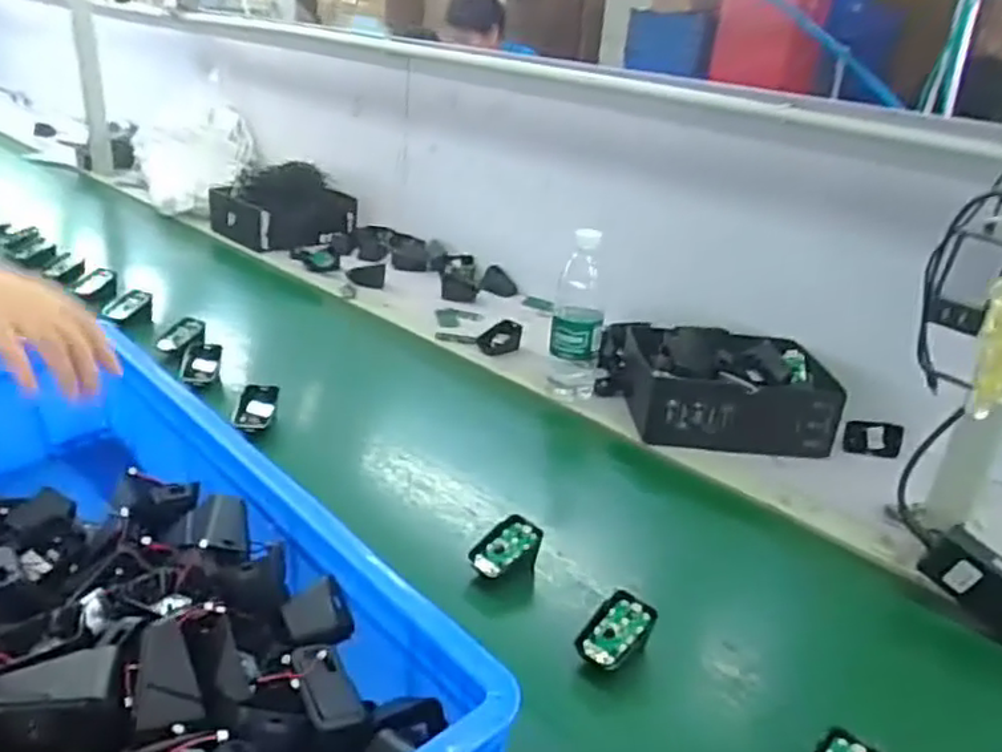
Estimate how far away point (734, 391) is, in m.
0.991
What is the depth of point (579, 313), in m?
0.986
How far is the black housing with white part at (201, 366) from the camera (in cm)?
103.5
